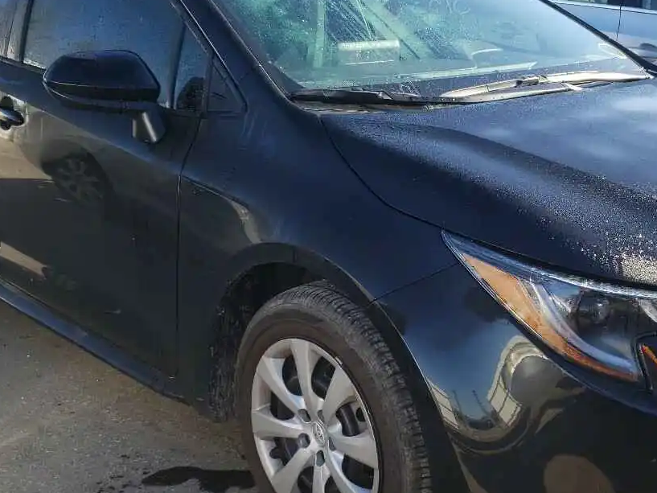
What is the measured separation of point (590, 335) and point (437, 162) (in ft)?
1.94

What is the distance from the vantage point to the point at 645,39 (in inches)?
215

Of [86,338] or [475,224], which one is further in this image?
[86,338]

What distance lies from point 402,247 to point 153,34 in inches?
49.4

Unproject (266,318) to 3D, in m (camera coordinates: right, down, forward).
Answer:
(-0.16, 0.18, 2.54)

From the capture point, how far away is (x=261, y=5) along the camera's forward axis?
2.97 metres

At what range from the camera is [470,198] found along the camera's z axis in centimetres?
220

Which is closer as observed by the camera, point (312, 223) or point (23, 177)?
point (312, 223)

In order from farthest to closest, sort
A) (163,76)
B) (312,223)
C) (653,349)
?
(163,76) → (312,223) → (653,349)

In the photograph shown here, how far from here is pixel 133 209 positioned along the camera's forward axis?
2.96 meters

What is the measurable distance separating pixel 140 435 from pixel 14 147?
1.08 metres

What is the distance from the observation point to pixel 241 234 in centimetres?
259

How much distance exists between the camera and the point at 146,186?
2.90 m

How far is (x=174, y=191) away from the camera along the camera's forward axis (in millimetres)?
2799

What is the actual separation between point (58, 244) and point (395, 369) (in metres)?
1.55

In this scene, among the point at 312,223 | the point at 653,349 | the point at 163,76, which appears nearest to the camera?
the point at 653,349

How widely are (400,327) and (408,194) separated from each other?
1.05 feet

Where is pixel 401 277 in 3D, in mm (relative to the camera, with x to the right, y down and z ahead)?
(163, 70, 2177)

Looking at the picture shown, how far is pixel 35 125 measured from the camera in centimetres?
336

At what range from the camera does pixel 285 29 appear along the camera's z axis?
292cm

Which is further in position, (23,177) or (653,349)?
(23,177)

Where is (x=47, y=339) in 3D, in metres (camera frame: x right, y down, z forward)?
(-1.15, 0.38, 4.15)

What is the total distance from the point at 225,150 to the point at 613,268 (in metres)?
1.14
